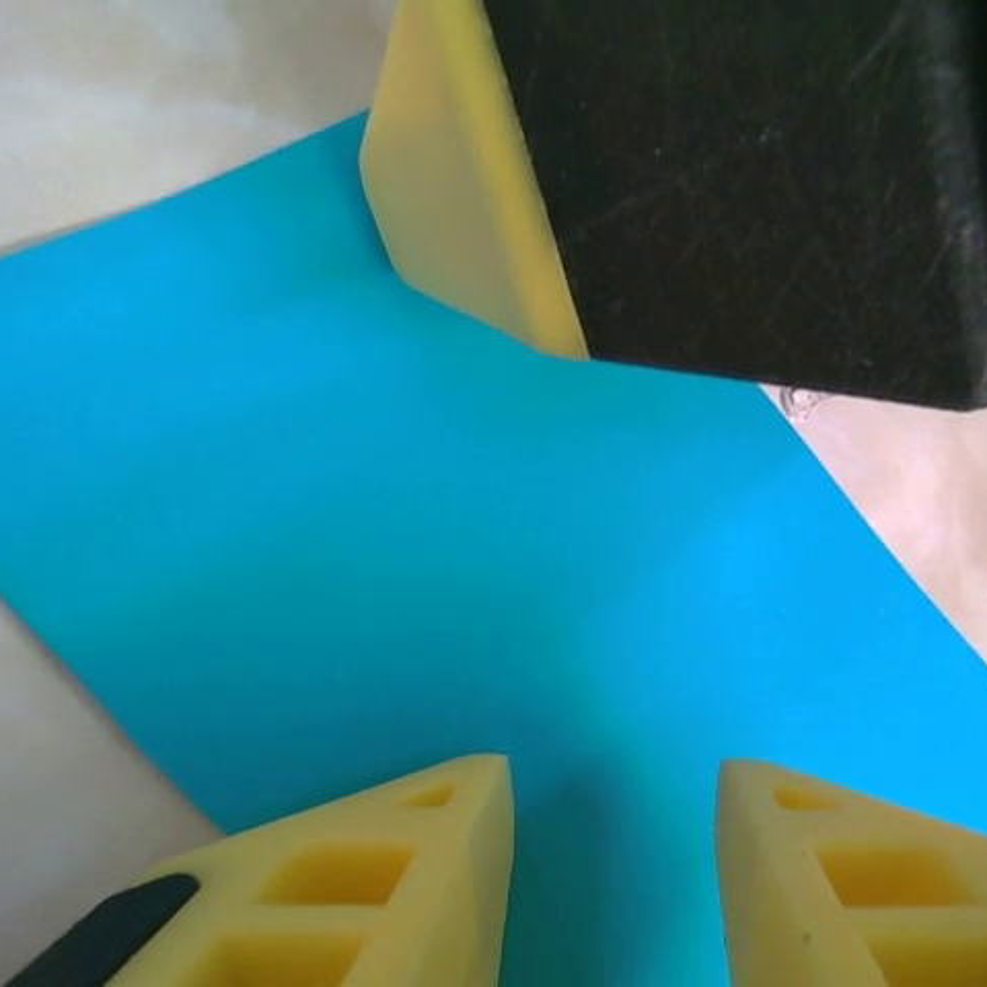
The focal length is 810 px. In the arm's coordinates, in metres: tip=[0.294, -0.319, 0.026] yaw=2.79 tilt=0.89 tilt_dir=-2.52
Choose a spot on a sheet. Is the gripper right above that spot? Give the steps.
Sheet: at (476, 578)
Going straight down, the gripper lands at: (562, 787)
Error right in the image: about -0.014 m
Error up in the image: about 0.026 m
Image right, in the arm's axes = (cos(yaw), sin(yaw)) = (cos(2.79), sin(2.79)) = (-0.939, 0.344)
Image up, in the arm's axes = (-sin(yaw), cos(yaw)) = (-0.344, -0.939)
Move = error right * image right + error up * image up = -0.014 * (-0.939, 0.344) + 0.026 * (-0.344, -0.939) = (0.004, -0.029) m
New position = tip + move = (0.294, -0.319) + (0.004, -0.029) = (0.298, -0.348) m
Length of the move = sqrt(0.004^2 + (-0.029)^2) = 0.029 m
Lined up (within 0.02 m)? 0.029 >= 0.02, so no
